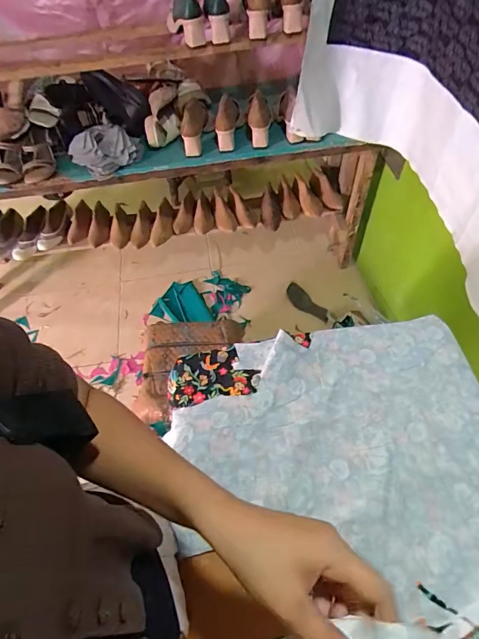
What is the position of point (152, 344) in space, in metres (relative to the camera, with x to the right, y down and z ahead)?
(-0.262, 0.077, 1.192)

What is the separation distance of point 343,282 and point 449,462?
110.6 centimetres

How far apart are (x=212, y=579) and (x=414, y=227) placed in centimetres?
120.2

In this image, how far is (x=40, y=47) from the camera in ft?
3.755

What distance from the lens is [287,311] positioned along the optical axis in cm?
151.3

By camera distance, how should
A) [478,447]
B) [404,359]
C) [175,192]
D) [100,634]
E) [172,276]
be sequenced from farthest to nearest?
[175,192] > [172,276] > [404,359] > [478,447] > [100,634]

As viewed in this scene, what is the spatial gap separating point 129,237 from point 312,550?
4.680 feet

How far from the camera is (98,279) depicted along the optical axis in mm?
1693

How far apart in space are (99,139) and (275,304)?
0.826 meters

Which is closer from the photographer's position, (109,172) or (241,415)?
(241,415)

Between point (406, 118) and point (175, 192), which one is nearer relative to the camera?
point (406, 118)

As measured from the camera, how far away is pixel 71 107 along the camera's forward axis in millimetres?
1194

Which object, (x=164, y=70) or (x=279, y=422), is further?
(x=164, y=70)

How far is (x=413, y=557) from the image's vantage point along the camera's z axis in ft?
1.598

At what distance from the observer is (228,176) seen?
1.889m

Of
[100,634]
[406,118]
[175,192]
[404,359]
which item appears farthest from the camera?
[175,192]

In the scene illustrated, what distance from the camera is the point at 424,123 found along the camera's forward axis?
1050mm

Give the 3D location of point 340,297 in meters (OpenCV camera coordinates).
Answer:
(0.401, -0.087, 1.567)

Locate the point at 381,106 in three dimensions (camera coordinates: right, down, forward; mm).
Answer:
(395, -593, 1095)

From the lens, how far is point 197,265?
5.559ft

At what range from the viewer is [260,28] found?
1036 mm

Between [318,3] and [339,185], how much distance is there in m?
0.633

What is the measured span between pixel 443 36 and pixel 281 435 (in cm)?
96.1
